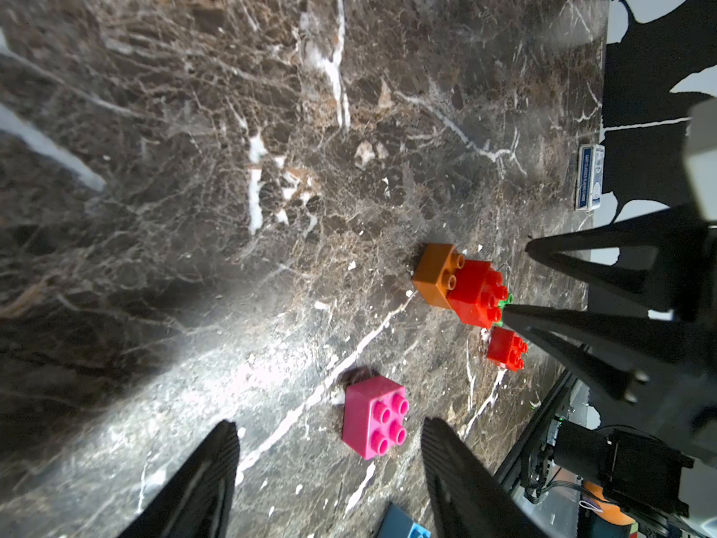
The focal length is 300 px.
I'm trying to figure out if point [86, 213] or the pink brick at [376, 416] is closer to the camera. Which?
point [86, 213]
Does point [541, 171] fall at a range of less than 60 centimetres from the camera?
yes
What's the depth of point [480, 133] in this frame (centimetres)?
approximately 26.7 centimetres
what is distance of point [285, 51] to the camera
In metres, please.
approximately 0.128 metres
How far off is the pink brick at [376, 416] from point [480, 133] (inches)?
approximately 9.0 inches
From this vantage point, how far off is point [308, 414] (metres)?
approximately 0.161 metres
